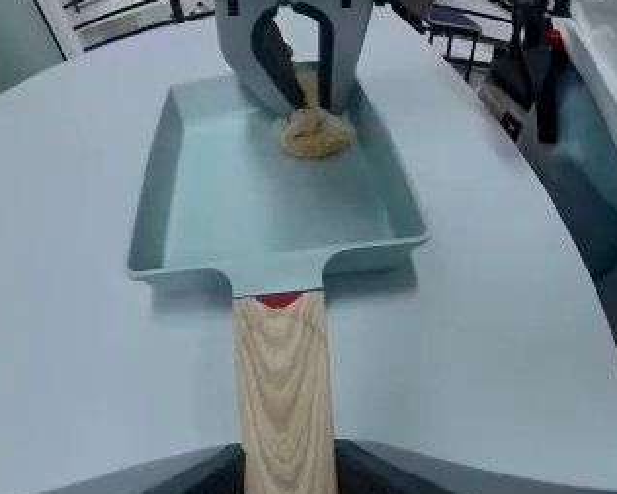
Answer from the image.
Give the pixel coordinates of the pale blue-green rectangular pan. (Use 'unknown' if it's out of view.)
(x=266, y=182)
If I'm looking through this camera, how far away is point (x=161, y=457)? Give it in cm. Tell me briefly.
It's roughly 11.2 centimeters from the lens.
